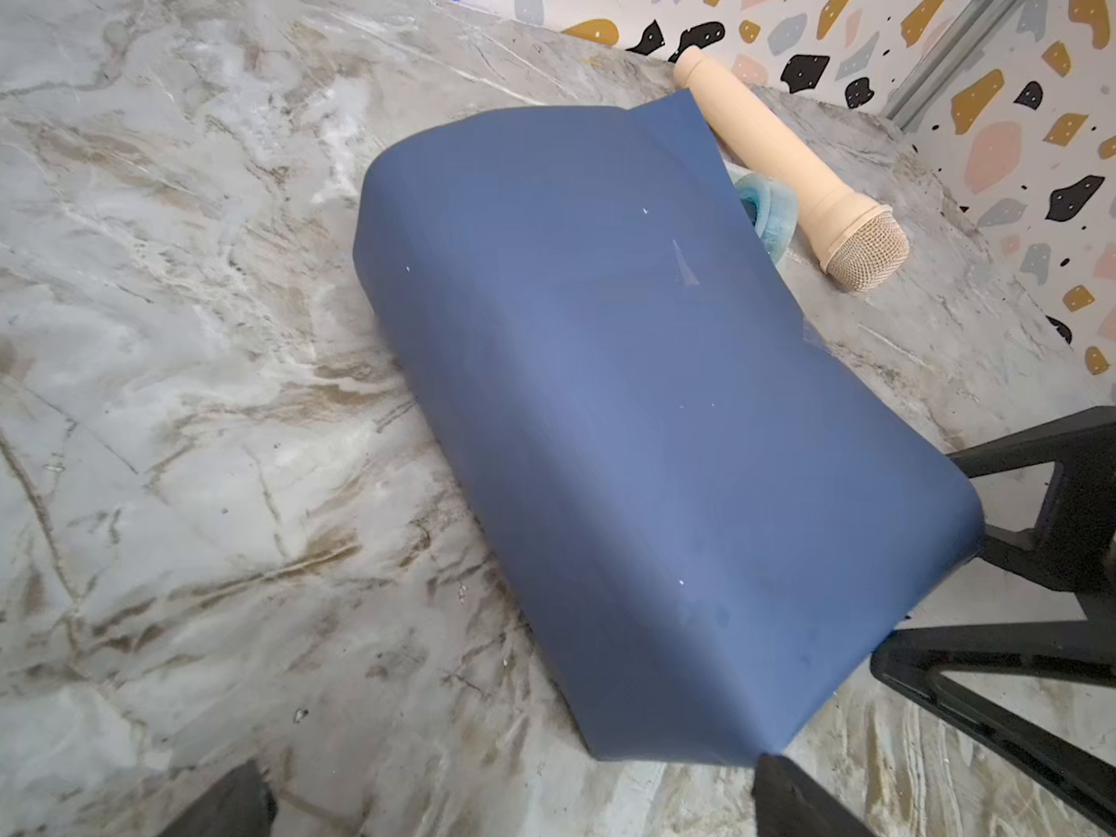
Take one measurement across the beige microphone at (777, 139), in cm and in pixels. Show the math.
True size ≈ 21.3 cm
Edges: (714, 58), (886, 277)
Size in the image = √((886 - 714)² + (277 - 58)²) = 278 px
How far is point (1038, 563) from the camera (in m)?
0.208
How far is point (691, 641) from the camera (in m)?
0.131
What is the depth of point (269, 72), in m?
0.280
